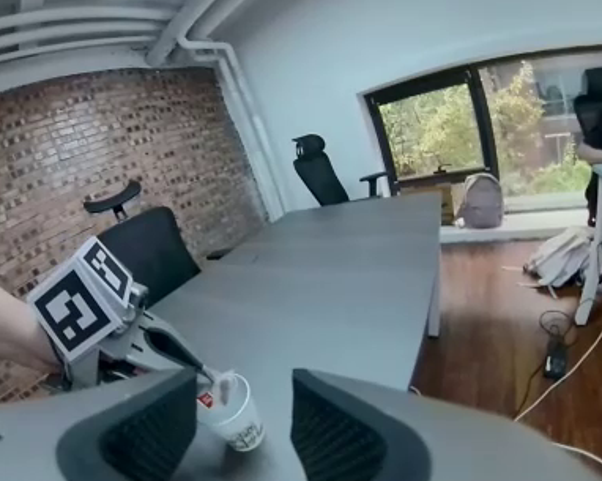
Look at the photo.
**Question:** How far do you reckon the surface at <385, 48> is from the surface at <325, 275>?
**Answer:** 1.89 meters

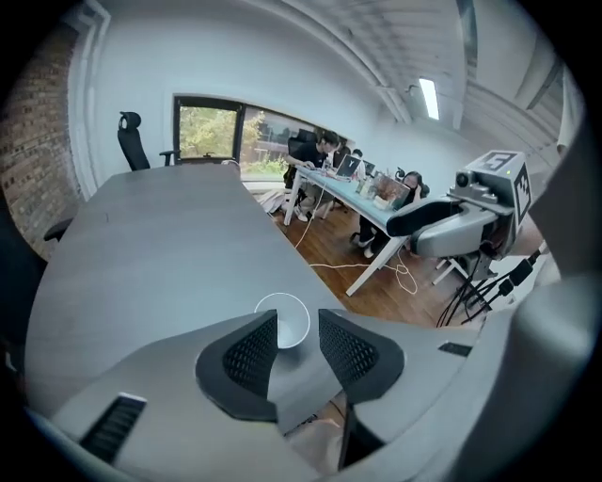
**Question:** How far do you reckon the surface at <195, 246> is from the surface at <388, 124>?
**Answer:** 4.65 meters

